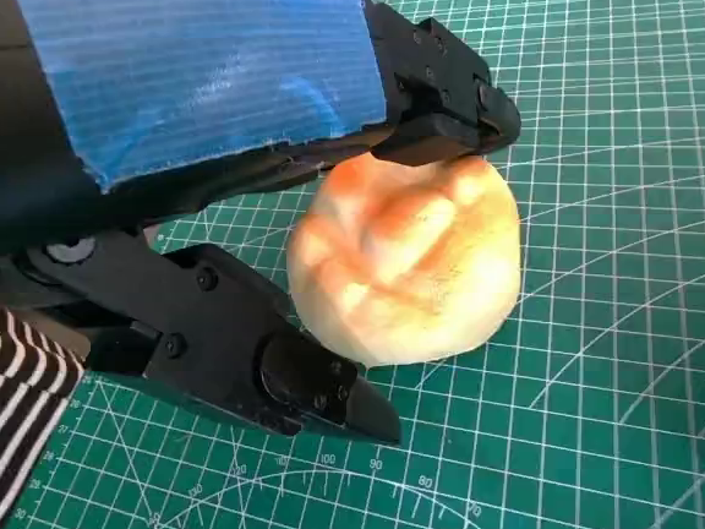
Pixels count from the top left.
farther from camera: the surface at (75,426) or the surface at (501,28)?
Answer: The surface at (501,28).
Estimate the true distance between the surface at (241,452) and the surface at (59,296). Report lengths in inches. No need to be exact. Spell it out.
Answer: Four inches.
Compute the depth of the surface at (339,268) in camera coordinates. Report lengths in inches. No need to be exact. Spell it out.
Answer: Six inches.
Find the depth of the surface at (59,296). Report lengths in inches. No need to be exact. Spell it out.
Answer: Three inches.
Along the viewing direction, how far away is the surface at (165,506), in inches? No need to be exact. Spell it out.
Answer: Six inches.
What is the depth value of the surface at (551,522), in inches? No need to be exact. Spell it out.
Answer: Five inches.
